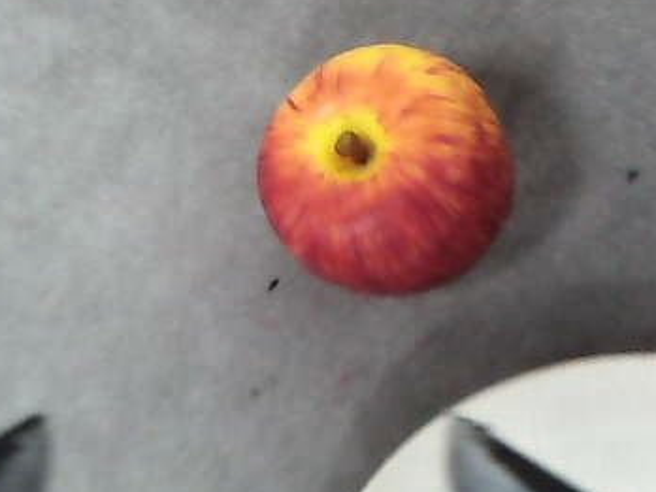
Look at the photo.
- Camera distance of pixel <249, 353>, in centimetres? Leave out the unit.
= 29.7
- Taking pixel <413, 178> as the reference, how far behind it is pixel <227, 449> in depth, in centimetres? Leave out the unit.
= 7.0
- In this picture, how far from the camera is pixel <351, 408>, in centimetres? Leave out the unit.
= 28.2
- What depth does the camera see the apple near <387, 170> at, in centimetres? Leave out the unit.
= 22.5
- What's the range from the camera to pixel <572, 345>, in centimetres? Leave out the unit.
= 26.4
- How far from pixel <80, 32> is the apple near <387, 170>, in centimetres? Leave out the unit.
= 18.5
- Depth estimate for pixel <80, 32>, please. Give it in centimetres. Leave out the unit.
= 34.9
- does pixel <153, 298> exceed 10 centimetres in distance from the camera
Answer yes or no.
= Yes.
